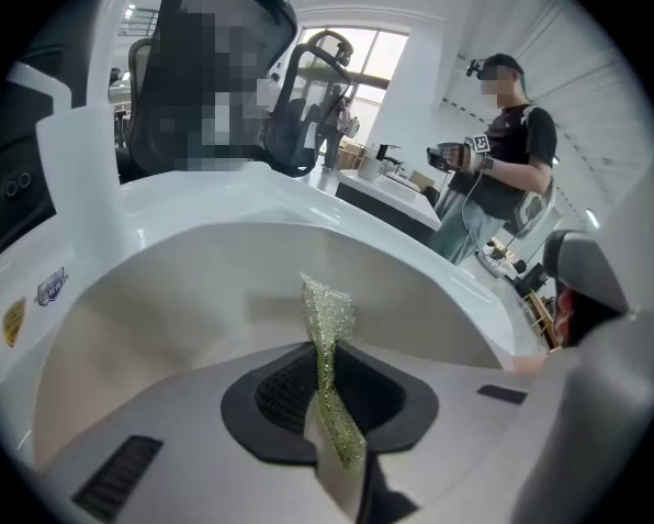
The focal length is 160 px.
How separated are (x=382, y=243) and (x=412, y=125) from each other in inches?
174.45

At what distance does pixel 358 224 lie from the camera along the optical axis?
21.5 centimetres

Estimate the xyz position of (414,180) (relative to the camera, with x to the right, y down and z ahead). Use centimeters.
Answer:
(195.1, -182.7, 324.9)

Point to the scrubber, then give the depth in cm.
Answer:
(327,318), 10.6 cm

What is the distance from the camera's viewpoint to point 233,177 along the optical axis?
203 mm

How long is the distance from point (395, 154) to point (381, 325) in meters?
4.352

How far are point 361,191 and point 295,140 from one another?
56.8 centimetres

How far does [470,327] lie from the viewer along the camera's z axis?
0.347 feet

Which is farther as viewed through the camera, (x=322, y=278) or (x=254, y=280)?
(x=322, y=278)

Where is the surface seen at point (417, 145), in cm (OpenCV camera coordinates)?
(203.4, -262.9, 300.9)

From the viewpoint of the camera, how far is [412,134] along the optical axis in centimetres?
295.1

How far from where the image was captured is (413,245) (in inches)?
8.35

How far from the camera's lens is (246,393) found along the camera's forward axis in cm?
5.0

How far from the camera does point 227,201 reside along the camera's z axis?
16.9 cm

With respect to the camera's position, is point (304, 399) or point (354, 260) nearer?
point (304, 399)

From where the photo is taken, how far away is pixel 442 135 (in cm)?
268.6

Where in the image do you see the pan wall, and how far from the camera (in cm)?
[175,305], 10.1 cm

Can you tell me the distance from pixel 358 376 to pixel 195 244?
5.96 inches

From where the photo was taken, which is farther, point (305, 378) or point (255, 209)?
point (255, 209)
